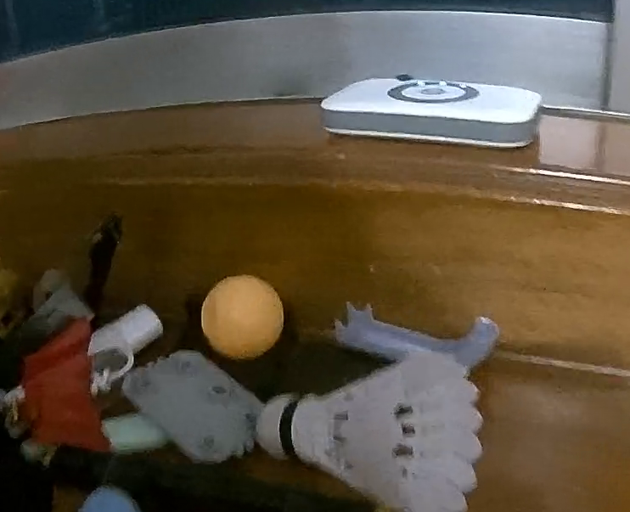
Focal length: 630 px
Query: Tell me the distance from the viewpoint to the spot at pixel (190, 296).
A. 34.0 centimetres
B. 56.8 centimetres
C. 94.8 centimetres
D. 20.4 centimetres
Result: A
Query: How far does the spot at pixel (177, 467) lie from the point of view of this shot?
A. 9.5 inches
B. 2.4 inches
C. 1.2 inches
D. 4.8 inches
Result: A
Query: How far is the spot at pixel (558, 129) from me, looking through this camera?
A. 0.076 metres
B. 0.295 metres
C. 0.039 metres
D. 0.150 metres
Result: B
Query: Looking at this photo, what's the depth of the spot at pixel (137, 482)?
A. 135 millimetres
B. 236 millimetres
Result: B
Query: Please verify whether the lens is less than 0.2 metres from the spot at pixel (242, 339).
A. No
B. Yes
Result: A
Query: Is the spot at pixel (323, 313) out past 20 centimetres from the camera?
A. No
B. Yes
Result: B
